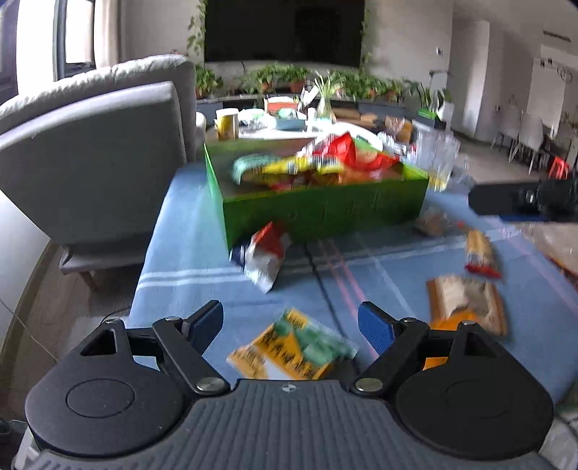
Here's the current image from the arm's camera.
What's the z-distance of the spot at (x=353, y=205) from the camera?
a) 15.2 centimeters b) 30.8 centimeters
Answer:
b) 30.8 centimeters
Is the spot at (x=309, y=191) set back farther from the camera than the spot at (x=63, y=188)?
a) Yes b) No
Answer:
b) No
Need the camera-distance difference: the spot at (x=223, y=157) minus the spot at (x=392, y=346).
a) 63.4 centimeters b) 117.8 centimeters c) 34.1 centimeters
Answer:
c) 34.1 centimeters
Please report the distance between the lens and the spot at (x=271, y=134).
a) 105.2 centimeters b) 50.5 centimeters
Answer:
a) 105.2 centimeters
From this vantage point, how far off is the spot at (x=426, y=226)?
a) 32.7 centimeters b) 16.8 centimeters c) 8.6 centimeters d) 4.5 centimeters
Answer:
a) 32.7 centimeters
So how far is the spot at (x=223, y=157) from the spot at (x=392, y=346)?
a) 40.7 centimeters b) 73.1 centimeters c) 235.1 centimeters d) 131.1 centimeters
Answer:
a) 40.7 centimeters
